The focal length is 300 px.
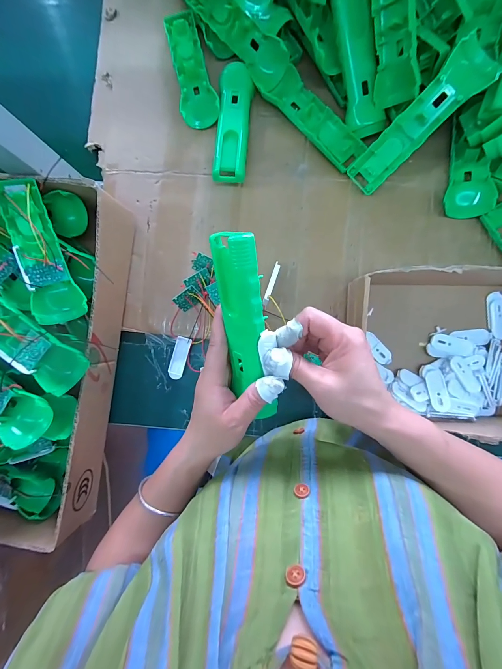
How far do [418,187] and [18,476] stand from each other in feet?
2.013

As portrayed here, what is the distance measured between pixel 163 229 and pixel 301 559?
390mm

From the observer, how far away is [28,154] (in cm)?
31.5

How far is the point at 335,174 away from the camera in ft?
1.286

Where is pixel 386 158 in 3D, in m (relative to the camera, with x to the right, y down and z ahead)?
(0.166, -0.218, 0.364)

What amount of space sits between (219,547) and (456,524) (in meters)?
0.169

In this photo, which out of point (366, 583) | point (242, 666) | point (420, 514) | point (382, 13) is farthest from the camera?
point (382, 13)

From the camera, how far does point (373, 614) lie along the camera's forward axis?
0.168m

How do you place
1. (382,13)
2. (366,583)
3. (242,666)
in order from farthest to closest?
(382,13), (366,583), (242,666)

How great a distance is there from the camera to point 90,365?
34.2 cm

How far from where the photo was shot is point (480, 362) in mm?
367

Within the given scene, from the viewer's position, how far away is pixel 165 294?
0.410m

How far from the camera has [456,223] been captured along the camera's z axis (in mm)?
378

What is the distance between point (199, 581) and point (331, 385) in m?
0.162

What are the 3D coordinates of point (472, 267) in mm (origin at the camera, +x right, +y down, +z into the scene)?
(232, -71, 316)

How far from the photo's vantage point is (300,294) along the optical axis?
394 mm

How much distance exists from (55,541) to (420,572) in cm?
35.7

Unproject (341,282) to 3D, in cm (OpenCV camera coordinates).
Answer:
(11.8, -6.9, 39.0)

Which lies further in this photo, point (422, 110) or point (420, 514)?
point (422, 110)

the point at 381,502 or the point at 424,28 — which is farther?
the point at 424,28

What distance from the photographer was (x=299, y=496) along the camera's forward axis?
242 mm

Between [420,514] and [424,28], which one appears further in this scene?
[424,28]

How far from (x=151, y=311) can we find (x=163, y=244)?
94mm
